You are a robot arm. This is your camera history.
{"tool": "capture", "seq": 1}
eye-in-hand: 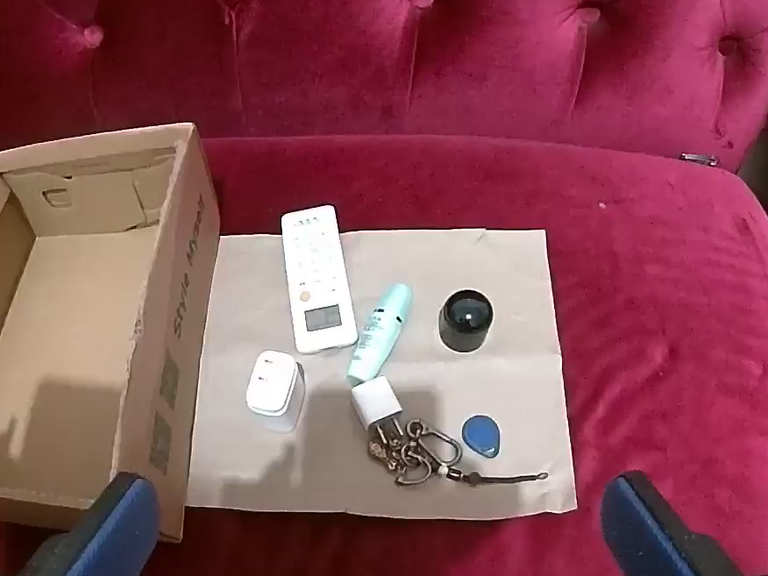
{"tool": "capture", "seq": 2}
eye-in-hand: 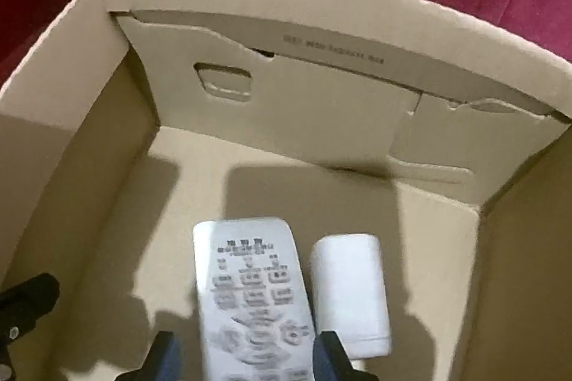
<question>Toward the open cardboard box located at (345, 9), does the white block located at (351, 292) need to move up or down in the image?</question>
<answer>up</answer>
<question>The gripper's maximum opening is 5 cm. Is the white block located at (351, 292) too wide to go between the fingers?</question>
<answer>nope</answer>
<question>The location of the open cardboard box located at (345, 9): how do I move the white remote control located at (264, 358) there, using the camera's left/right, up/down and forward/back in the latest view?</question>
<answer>right: 2.8 cm, then up: 12.7 cm, then back: 3.5 cm</answer>
